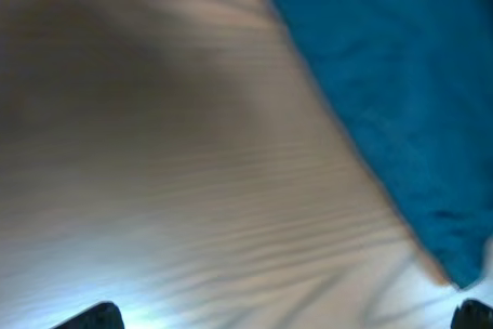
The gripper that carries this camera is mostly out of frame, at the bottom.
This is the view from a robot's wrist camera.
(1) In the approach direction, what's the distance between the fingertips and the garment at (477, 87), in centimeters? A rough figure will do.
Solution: 29 cm
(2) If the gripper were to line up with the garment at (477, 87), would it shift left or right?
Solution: right
